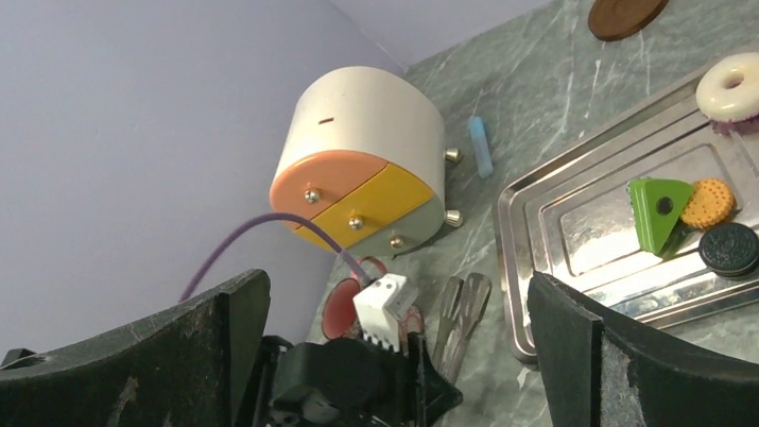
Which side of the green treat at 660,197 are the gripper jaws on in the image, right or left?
Left.
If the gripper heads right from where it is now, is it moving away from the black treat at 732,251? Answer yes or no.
No.
